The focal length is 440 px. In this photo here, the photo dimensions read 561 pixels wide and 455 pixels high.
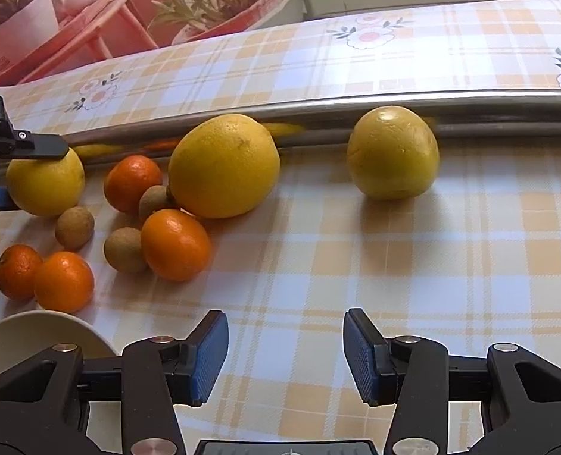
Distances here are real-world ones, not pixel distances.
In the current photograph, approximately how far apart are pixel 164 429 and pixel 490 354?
0.07 meters

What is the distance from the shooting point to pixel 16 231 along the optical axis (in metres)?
0.32

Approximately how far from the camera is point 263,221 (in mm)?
250

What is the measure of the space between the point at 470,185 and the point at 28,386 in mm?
216

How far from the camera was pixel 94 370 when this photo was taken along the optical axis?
8.4 cm

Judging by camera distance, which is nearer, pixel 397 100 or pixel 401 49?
pixel 397 100

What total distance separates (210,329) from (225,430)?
0.10 m

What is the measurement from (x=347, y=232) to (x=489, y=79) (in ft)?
0.49

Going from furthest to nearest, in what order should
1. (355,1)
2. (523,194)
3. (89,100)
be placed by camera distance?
(355,1) > (89,100) > (523,194)

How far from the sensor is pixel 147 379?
78mm

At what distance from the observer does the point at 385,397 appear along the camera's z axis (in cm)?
9.1

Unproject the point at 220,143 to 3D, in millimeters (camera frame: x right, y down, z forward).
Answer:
(-31, -42, 222)

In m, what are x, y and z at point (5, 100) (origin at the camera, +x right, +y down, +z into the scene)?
(-0.388, -0.175, 0.520)

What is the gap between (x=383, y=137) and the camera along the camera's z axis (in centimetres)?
20.1

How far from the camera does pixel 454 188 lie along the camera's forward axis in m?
0.22

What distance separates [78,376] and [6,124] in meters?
0.20

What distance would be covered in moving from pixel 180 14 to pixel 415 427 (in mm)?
1001

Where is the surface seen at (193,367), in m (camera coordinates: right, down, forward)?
(-0.019, 0.030, 0.092)

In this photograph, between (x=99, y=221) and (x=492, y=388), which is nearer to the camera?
(x=492, y=388)

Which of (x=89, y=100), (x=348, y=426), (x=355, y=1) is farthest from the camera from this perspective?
(x=355, y=1)

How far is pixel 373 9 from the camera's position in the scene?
126.0 centimetres

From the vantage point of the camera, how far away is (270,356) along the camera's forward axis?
0.20 metres

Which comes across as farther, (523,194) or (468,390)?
(523,194)
